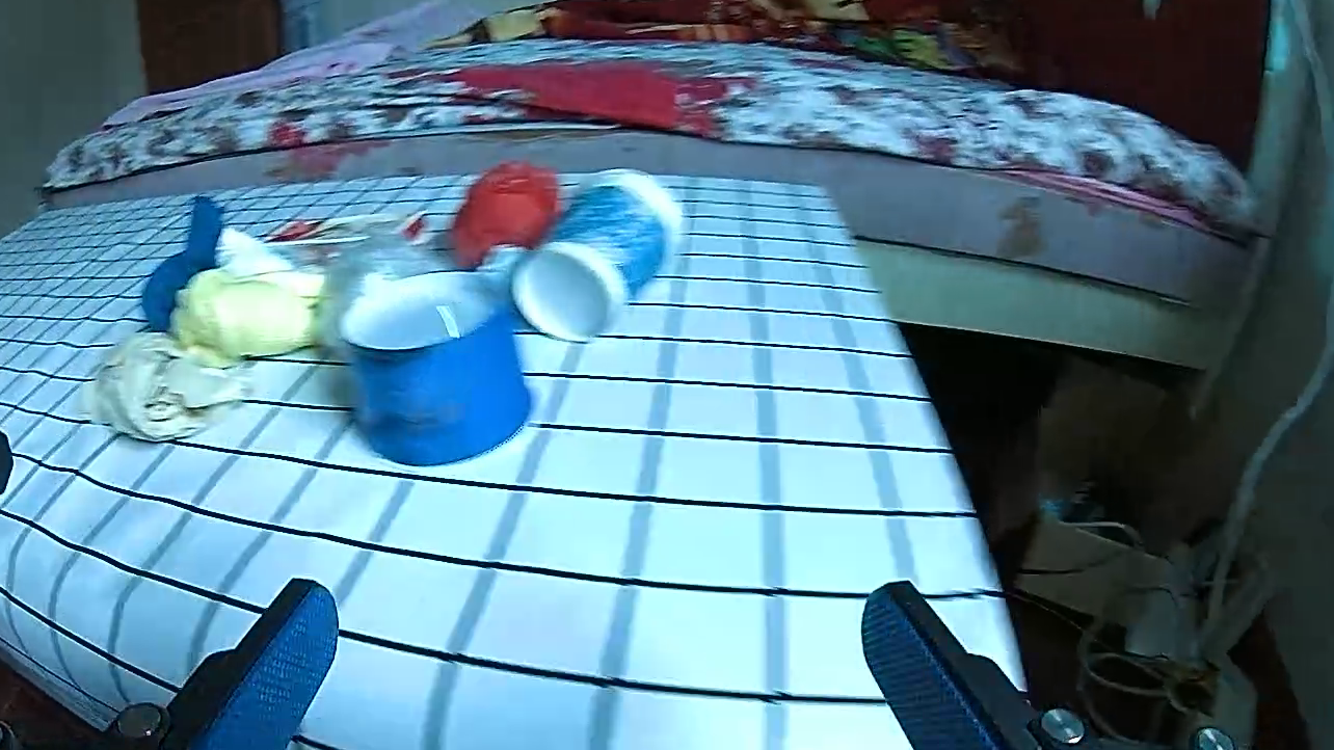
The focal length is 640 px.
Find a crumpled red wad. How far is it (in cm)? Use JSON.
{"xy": [507, 208], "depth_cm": 36.6}
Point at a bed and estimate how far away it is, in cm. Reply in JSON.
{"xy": [798, 114], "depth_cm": 57.6}
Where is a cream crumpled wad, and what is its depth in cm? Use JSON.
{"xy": [164, 390], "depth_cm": 25.2}
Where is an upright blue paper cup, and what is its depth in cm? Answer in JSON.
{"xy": [439, 379], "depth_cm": 22.9}
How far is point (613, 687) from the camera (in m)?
0.163
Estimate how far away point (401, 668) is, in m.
0.169
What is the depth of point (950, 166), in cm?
56.3
